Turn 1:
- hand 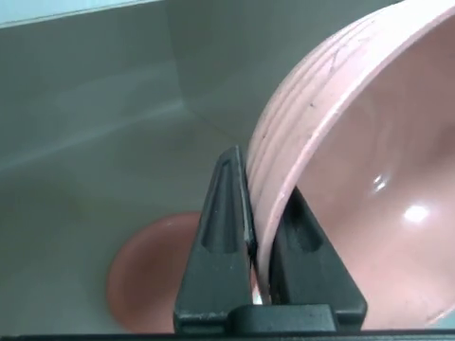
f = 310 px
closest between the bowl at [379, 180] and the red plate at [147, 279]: the bowl
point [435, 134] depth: 15 centimetres
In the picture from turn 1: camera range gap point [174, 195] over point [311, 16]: 13 centimetres
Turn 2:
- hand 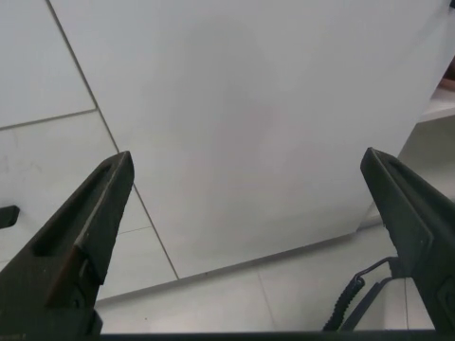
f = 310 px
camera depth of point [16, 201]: 34 centimetres
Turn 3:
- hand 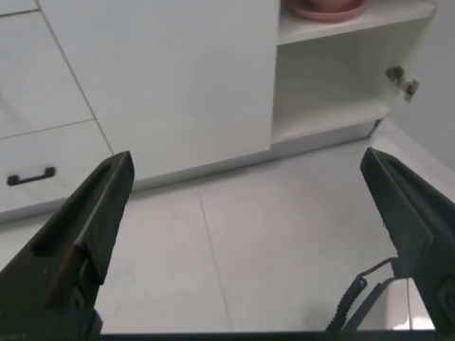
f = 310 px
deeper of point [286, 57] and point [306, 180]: point [286, 57]
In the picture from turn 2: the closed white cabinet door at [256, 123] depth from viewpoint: 35 centimetres
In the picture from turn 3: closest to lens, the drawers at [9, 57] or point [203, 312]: the drawers at [9, 57]
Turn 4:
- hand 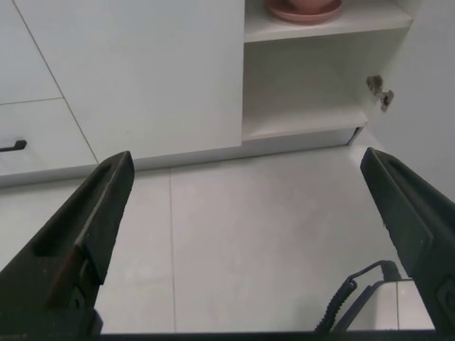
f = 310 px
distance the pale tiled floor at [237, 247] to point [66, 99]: 53 centimetres
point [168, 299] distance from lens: 71 centimetres
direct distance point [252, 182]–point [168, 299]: 40 centimetres
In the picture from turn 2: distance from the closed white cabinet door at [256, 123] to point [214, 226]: 21 centimetres
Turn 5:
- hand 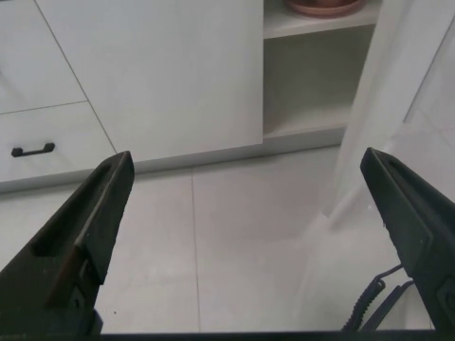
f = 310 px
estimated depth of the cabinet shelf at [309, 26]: 63 centimetres
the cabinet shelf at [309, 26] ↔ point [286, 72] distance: 40 centimetres
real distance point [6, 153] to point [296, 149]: 80 centimetres
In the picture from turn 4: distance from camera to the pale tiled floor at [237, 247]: 79 centimetres
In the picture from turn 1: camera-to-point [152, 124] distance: 67 centimetres
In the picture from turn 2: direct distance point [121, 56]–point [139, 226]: 26 centimetres
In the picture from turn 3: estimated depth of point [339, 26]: 65 centimetres
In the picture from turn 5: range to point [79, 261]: 8 centimetres
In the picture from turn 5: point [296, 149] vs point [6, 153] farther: point [296, 149]
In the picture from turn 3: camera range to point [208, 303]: 70 centimetres
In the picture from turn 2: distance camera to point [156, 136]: 32 centimetres
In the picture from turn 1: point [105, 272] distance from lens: 37 centimetres
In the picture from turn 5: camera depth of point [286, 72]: 103 centimetres
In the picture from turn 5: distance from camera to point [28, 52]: 58 centimetres
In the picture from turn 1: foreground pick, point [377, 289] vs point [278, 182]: point [278, 182]
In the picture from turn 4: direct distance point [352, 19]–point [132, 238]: 74 centimetres
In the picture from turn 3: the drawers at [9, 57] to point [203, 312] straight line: 62 centimetres
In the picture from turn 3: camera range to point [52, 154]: 67 centimetres
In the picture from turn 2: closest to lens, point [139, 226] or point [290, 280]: point [139, 226]
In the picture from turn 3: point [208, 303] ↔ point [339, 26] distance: 67 centimetres
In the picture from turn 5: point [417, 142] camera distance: 86 centimetres
